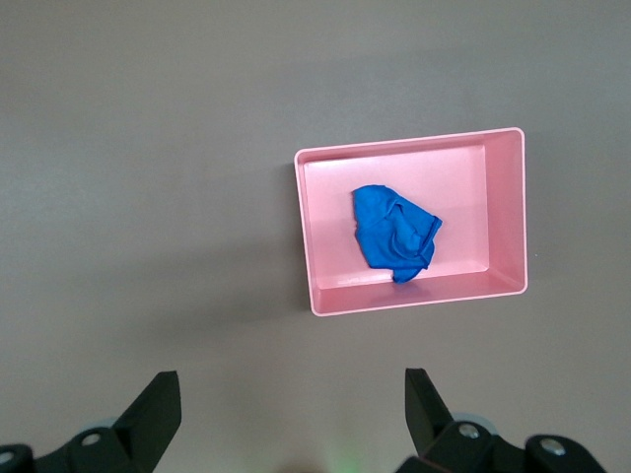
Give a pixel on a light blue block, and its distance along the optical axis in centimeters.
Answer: I can't spot any light blue block.
